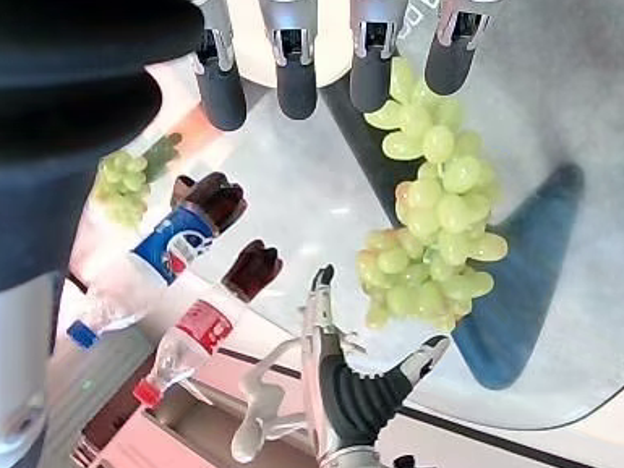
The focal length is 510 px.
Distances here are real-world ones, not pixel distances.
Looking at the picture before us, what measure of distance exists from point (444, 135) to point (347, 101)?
10.1cm

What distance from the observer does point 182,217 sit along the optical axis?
0.57 m

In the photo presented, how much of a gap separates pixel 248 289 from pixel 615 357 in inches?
15.83

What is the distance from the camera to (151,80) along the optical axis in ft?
0.22

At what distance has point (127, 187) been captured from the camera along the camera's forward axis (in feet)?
2.38

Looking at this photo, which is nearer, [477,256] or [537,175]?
[477,256]

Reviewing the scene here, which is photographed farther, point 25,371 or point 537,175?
point 537,175

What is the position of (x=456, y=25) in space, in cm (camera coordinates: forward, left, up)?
(13.4, -3.9, 5.6)

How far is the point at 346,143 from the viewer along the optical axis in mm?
441

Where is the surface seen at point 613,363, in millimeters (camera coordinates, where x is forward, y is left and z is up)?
(438, -262, -112)

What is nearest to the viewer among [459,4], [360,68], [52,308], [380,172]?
[52,308]

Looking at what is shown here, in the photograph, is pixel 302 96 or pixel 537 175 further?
pixel 537 175

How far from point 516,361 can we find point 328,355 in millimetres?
267

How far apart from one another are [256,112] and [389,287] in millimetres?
226

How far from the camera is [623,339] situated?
16.70 inches

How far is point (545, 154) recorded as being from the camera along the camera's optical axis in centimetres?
52.2

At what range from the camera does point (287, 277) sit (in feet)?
2.31

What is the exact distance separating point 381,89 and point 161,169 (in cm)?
57.8

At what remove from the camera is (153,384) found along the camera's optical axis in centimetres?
58.6

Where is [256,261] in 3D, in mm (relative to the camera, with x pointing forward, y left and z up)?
(664, 69, -35)

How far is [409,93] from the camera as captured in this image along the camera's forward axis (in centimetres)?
33.5

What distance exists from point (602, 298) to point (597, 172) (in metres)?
0.13

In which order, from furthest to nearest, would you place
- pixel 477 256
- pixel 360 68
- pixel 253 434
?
pixel 253 434 > pixel 477 256 > pixel 360 68
